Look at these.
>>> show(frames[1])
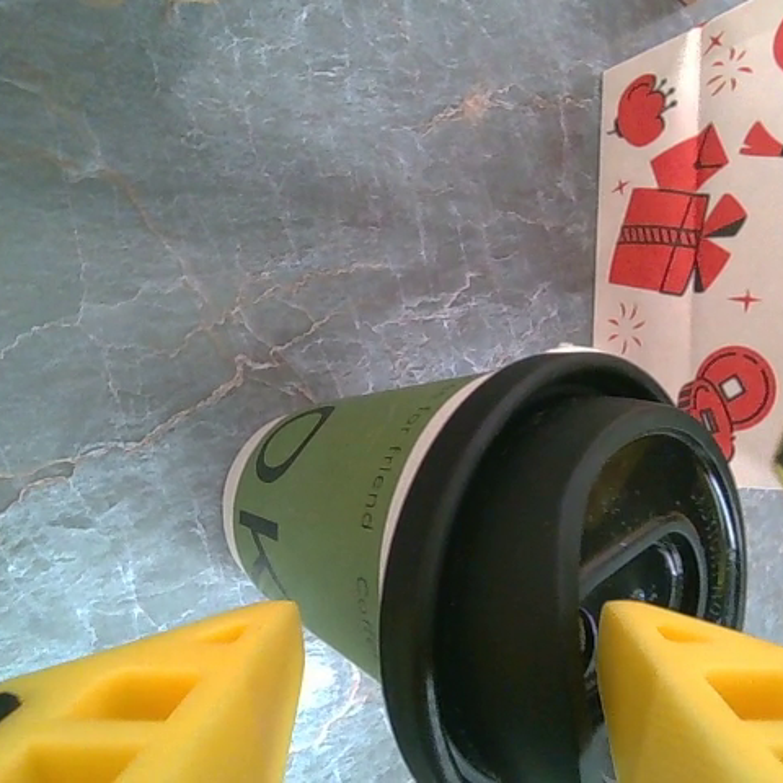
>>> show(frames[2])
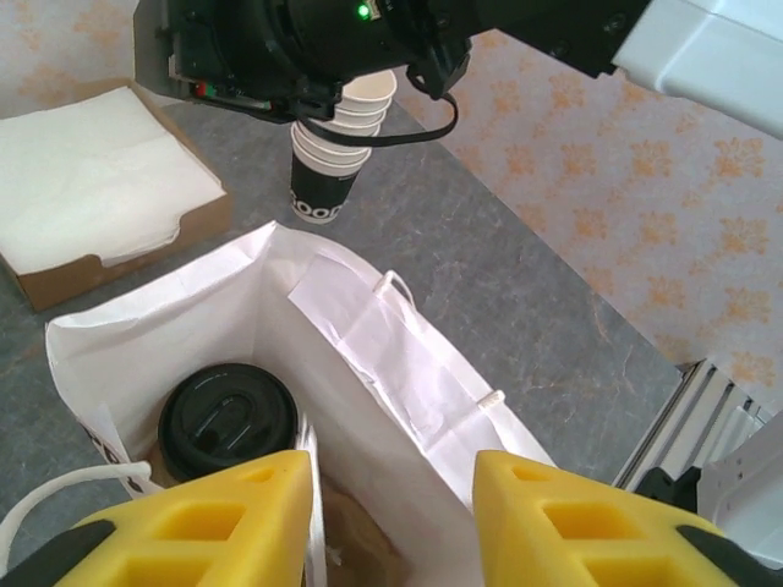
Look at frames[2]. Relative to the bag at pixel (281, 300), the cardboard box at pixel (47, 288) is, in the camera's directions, 9.3 inches to the left, 0.4 inches up and 5.4 inches forward.
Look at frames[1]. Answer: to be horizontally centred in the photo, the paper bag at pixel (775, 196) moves left.
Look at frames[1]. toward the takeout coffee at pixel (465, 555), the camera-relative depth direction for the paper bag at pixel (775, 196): closer
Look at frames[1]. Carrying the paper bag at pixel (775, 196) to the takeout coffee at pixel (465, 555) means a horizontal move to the left in the frame.
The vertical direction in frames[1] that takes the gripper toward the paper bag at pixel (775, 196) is up.
